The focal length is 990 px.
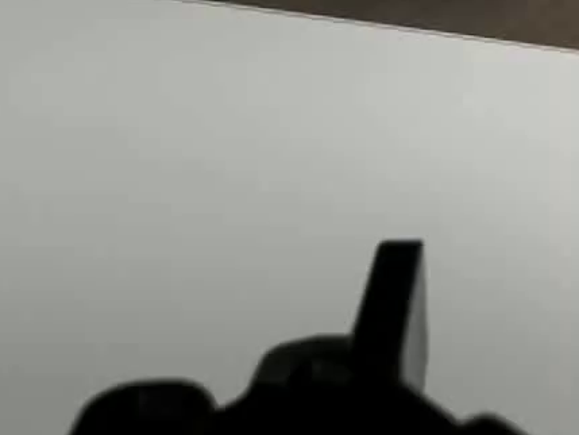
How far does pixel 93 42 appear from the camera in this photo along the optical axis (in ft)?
1.99

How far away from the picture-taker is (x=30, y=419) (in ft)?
2.15

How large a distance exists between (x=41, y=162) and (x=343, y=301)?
0.641 feet

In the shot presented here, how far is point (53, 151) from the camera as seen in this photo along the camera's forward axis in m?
0.62

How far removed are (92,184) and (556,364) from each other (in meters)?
0.31

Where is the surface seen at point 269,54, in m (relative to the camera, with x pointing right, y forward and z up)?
(-0.011, 0.605, 0.097)

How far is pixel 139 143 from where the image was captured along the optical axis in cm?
61.9

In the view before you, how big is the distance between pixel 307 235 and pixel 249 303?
55 mm

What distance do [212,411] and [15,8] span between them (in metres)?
0.52

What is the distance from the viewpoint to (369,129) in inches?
24.17

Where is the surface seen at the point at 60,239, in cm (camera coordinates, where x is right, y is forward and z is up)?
(-13.1, 63.2, -1.2)

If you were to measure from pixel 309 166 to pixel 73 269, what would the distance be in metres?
0.15

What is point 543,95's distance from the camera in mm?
608

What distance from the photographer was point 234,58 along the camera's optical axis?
0.61 meters

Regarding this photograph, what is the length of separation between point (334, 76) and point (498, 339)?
0.662 ft

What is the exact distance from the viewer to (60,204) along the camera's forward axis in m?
0.63

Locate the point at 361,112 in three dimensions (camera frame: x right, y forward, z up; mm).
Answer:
(44, 612, 64)

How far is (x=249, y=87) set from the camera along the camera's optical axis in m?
0.61
